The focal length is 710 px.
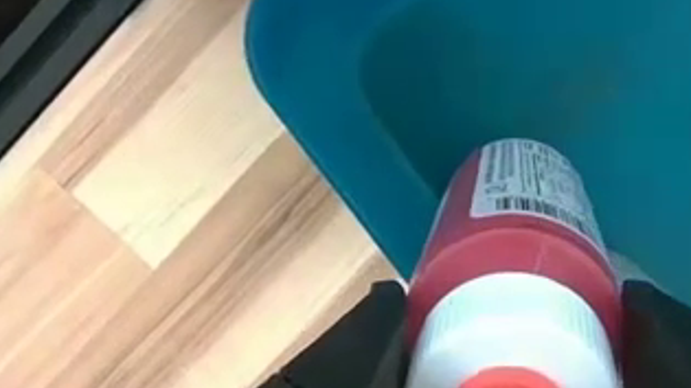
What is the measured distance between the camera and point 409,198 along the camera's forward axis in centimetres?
20.2

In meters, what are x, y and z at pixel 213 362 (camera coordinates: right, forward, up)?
(-0.038, 0.219, -0.050)

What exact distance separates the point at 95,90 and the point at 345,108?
0.240ft

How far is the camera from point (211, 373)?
22.0 cm

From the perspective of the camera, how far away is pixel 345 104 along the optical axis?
8.02 inches

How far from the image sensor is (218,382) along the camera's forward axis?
0.720ft

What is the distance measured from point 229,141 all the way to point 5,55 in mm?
69

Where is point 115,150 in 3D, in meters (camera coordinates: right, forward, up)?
(-0.066, 0.217, 0.013)

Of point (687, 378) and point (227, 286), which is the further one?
point (227, 286)

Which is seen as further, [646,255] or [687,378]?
[646,255]

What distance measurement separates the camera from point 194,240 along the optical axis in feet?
0.71

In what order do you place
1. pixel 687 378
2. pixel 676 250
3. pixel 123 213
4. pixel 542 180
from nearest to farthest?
pixel 687 378, pixel 542 180, pixel 676 250, pixel 123 213

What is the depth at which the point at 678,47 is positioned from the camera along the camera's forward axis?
192 millimetres

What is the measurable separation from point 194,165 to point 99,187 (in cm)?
2.9

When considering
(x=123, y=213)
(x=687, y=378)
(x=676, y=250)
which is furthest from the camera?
(x=123, y=213)

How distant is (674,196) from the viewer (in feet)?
0.64

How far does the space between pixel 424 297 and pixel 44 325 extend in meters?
0.16

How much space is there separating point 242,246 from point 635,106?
121mm

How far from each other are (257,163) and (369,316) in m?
0.12

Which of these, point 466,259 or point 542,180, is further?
point 542,180

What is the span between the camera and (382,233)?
147 mm

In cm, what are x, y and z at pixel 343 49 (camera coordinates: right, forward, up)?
(0.0, 20.3, 4.1)

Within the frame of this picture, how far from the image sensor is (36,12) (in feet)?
0.71
